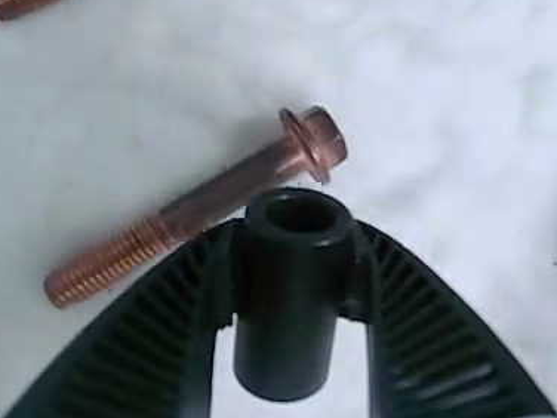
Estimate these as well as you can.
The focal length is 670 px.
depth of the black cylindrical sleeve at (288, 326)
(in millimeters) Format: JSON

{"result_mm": 122}

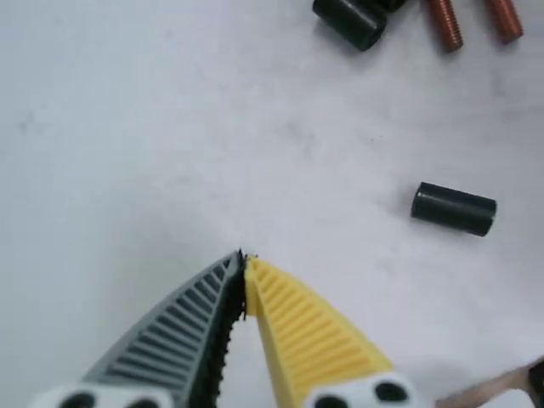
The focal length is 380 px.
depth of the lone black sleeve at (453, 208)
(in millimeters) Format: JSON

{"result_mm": 173}

